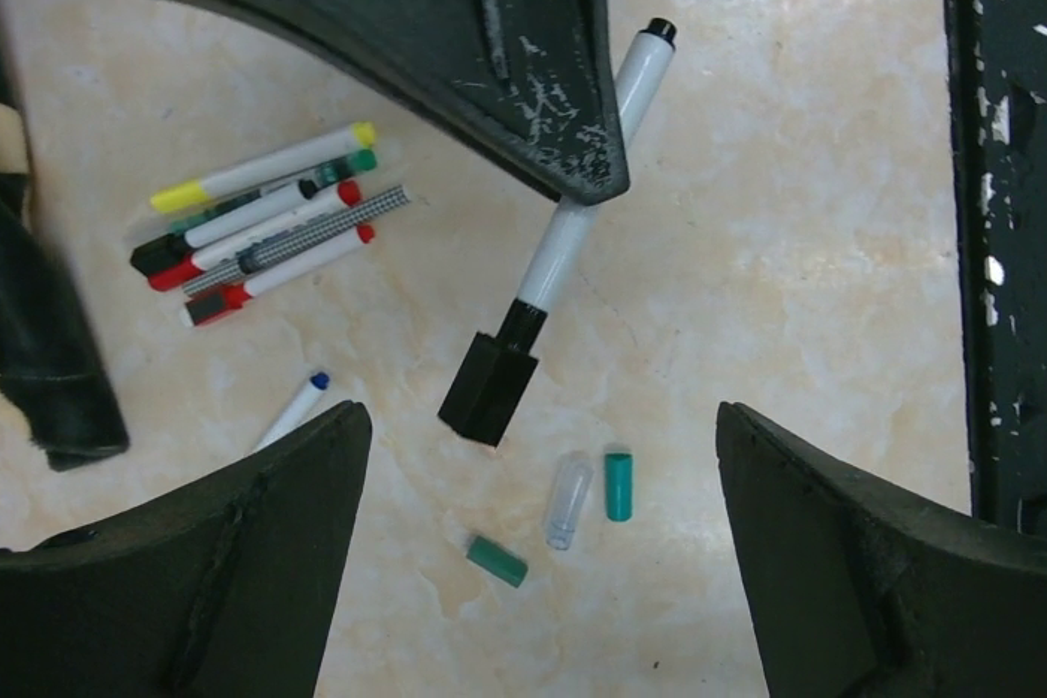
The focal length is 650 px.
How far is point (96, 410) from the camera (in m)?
0.342
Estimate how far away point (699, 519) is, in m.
0.303
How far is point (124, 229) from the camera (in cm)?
33.8
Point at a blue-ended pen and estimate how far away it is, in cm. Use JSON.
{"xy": [312, 390], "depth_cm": 32.0}
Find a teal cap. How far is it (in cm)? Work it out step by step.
Location: (620, 462)
Edge pixels: (619, 453), (619, 520)
Apparent span = 520 − 453 = 67 px
True span ≈ 3.2 cm
Distance from the camera = focal length × true span / apparent span = 650 × 3.2 / 67 = 31.0 cm
